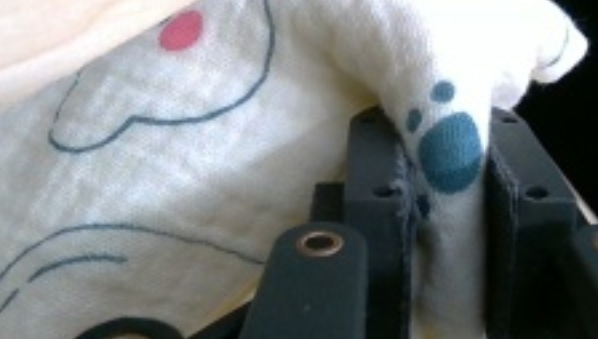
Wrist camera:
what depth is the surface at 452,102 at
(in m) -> approximately 0.085 metres
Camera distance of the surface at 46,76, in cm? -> approximately 22.4 centimetres
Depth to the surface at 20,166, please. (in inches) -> approximately 5.2 inches
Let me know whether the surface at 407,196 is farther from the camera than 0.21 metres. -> no
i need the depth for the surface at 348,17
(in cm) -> approximately 9.7 centimetres
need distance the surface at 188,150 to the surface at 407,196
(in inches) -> approximately 2.0 inches
